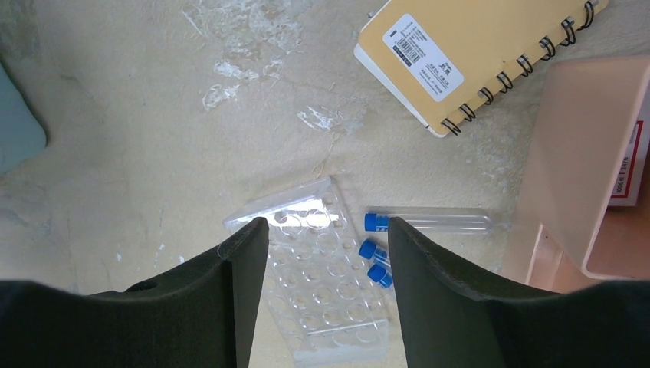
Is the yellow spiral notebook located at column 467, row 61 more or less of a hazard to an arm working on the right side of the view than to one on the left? more
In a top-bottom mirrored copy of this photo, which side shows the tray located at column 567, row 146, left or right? right
